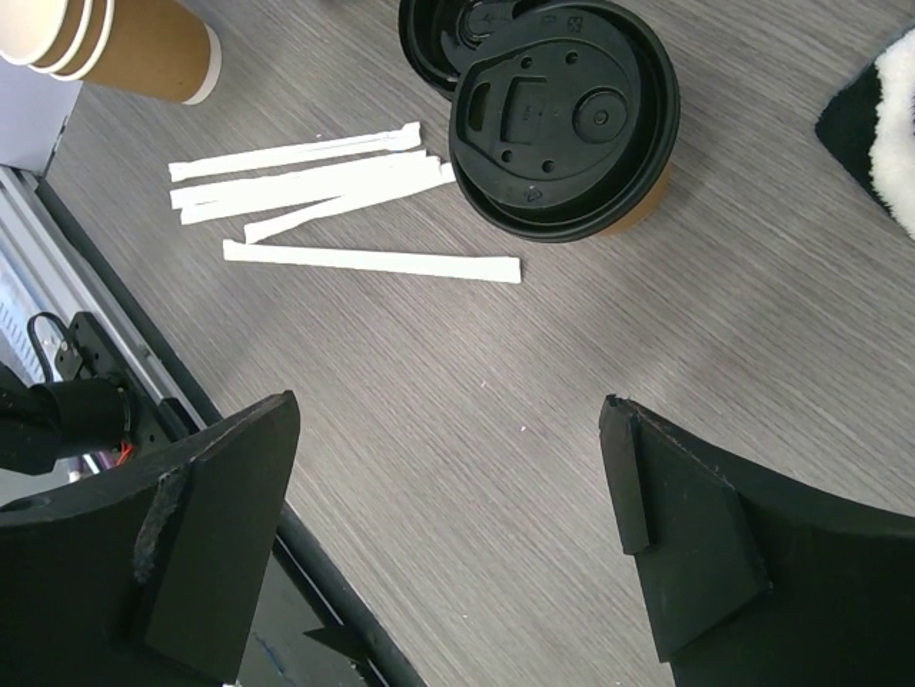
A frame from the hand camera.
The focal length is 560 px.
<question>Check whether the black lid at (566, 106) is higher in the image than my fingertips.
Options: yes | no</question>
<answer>yes</answer>
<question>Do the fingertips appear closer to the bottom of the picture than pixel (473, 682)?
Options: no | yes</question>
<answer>no</answer>
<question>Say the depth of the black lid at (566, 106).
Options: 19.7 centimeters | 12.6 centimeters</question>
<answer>19.7 centimeters</answer>
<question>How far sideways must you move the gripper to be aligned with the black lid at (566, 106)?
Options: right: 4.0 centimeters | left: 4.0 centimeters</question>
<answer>right: 4.0 centimeters</answer>
